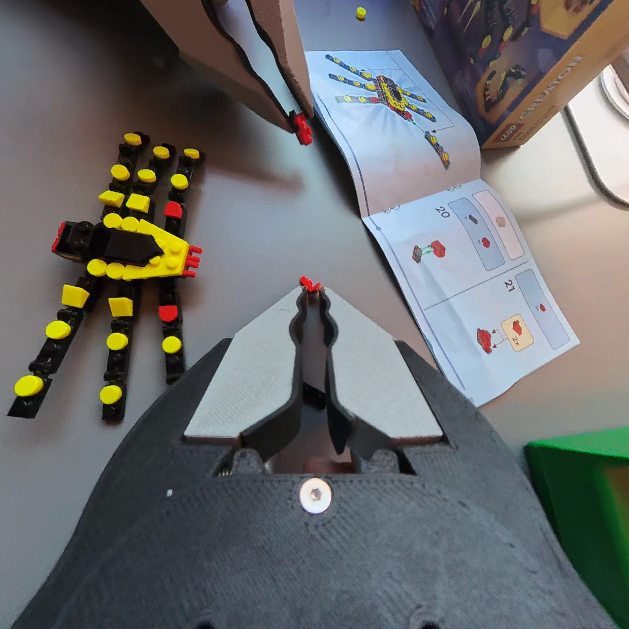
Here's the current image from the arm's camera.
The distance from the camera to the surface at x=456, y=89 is 21.1 cm.
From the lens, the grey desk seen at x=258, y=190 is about 16.7 cm away.
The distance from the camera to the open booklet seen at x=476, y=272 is 17.4 cm.
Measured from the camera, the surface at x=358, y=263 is 16.7 cm away.
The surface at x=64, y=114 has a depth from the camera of 15.8 cm.
